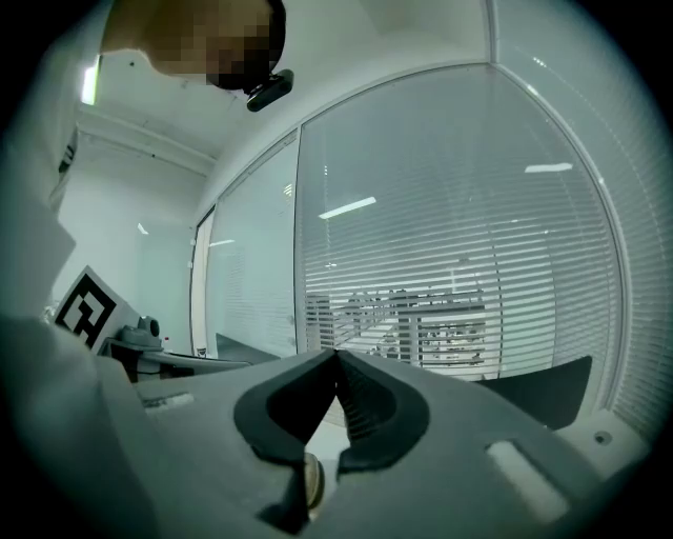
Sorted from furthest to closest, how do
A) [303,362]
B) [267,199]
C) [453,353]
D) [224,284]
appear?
[224,284], [267,199], [453,353], [303,362]

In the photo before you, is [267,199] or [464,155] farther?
[267,199]

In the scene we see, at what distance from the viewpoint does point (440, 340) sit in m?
0.379

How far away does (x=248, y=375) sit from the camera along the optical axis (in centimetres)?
6.6

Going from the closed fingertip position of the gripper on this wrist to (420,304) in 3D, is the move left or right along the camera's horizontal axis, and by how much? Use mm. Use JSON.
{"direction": "right", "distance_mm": 240}

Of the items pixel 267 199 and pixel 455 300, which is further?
pixel 267 199

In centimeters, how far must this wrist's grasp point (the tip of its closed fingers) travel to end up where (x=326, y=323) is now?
48.5

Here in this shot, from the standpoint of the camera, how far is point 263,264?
2.575ft

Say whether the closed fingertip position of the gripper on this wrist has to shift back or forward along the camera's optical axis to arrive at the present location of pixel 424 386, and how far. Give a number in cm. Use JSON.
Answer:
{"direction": "back", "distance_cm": 5.0}

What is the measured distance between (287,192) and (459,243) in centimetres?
78.1

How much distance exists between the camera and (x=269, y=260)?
76.0 centimetres

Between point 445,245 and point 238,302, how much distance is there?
108.4 cm

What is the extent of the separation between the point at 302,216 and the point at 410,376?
71.7cm

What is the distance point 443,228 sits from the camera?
404 millimetres

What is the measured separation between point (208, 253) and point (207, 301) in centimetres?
46.5

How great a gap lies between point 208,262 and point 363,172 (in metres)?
1.541

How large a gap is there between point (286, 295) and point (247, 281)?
1.155ft

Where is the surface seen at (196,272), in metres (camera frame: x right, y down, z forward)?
(-1.822, 0.030, 1.638)

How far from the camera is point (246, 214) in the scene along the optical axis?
0.965 metres

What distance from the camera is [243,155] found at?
3.944 feet

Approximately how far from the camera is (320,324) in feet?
1.907

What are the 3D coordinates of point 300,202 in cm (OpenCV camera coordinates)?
(-18.1, -31.7, 70.7)

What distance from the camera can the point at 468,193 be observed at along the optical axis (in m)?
0.368

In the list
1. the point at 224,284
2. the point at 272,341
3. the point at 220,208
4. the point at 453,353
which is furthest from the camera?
the point at 220,208

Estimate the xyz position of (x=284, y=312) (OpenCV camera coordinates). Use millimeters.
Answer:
(-238, 186, 667)

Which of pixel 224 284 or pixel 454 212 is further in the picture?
pixel 224 284

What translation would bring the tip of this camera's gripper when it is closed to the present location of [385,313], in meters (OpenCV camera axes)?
(0.151, 0.080, 0.363)
